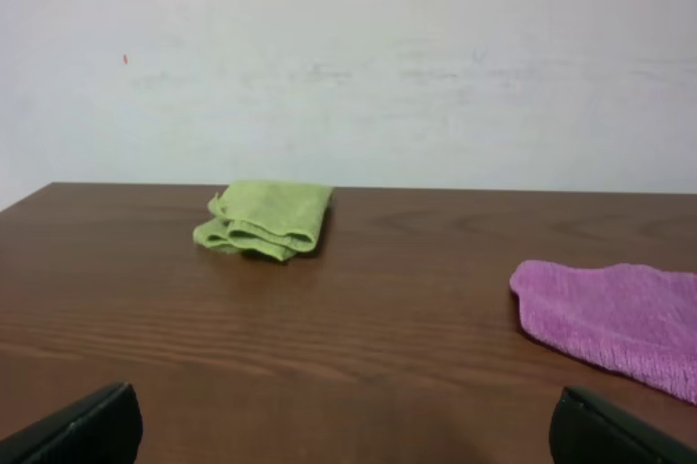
If you stood opposite the camera facing the lens, which side is the purple cloth at (681, 330) on, left or right?
left
Which side edge of the image, left or right, would the purple cloth at (681, 330) reach if pushed sideways along the longest route out?
left
